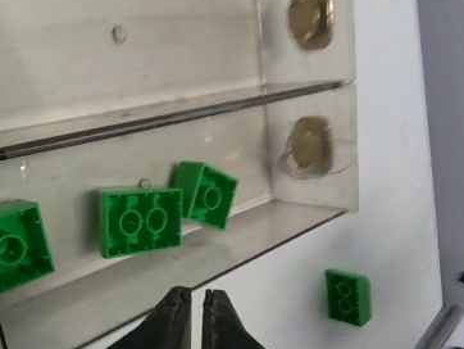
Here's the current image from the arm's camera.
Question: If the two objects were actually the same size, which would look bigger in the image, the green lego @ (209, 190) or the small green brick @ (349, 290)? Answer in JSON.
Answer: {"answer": "the green lego"}

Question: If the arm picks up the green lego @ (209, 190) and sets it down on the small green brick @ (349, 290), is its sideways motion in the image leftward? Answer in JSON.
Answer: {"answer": "no"}

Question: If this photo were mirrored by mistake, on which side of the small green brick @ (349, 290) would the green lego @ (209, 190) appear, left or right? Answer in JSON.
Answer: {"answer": "right"}

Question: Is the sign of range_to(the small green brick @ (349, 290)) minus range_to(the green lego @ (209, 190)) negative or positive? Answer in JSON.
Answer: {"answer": "positive"}

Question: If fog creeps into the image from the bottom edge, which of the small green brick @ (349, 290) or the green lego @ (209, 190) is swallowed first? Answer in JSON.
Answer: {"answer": "the small green brick"}

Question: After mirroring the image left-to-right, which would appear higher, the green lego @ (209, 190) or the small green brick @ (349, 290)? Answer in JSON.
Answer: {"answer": "the green lego"}

